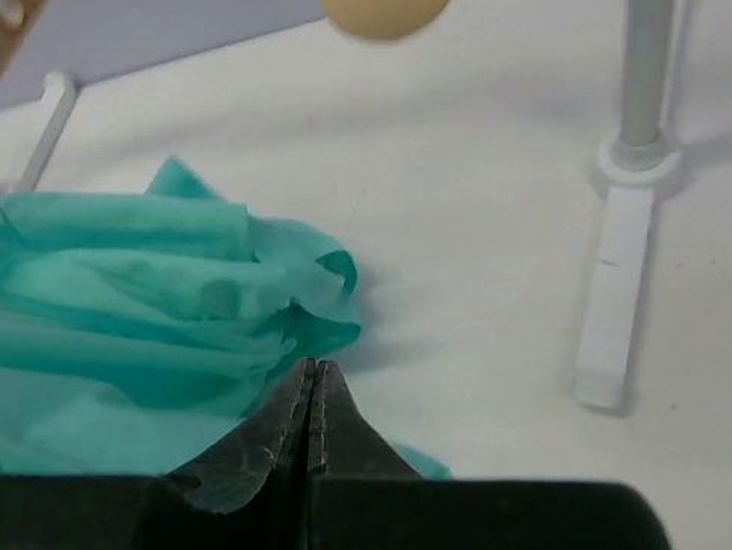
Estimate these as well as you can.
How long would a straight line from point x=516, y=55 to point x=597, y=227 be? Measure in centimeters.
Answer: roughly 19.6 cm
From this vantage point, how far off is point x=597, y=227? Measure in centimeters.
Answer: roughly 44.0 cm
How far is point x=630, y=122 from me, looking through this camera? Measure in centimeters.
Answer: roughly 40.2 cm
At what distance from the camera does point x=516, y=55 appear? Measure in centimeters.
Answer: roughly 54.6 cm
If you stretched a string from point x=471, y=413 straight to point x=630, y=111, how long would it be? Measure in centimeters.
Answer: roughly 22.1 cm
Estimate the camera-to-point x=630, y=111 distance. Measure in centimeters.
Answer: roughly 39.5 cm
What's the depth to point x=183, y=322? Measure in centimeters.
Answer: roughly 34.2 cm
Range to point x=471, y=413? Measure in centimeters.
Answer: roughly 39.6 cm
